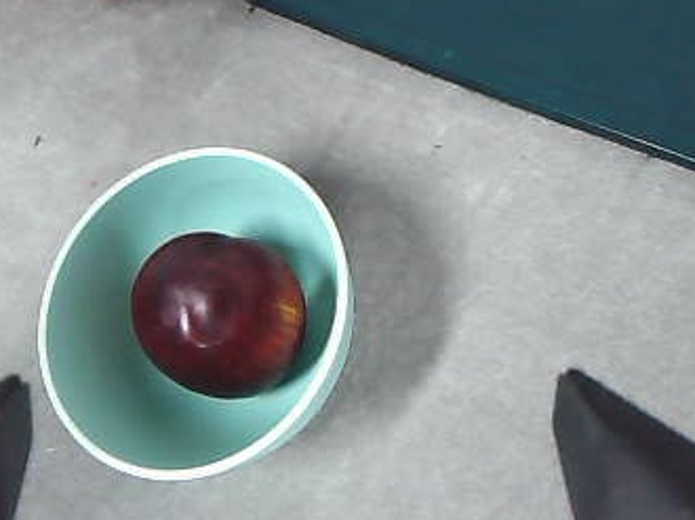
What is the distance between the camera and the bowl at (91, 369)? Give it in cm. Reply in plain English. The camera sees the bowl at (91, 369) at a depth of 35.0 cm.
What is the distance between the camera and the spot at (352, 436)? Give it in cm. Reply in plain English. The camera sees the spot at (352, 436) at a depth of 36.2 cm.
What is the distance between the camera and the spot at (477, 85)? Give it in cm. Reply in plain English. The camera sees the spot at (477, 85) at a depth of 38.3 cm.
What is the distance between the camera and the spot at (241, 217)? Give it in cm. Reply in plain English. The camera sees the spot at (241, 217) at a depth of 38.4 cm.
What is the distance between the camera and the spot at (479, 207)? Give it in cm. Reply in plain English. The camera sees the spot at (479, 207) at a depth of 37.3 cm.
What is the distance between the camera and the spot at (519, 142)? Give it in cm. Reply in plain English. The camera sees the spot at (519, 142) at a depth of 37.5 cm.
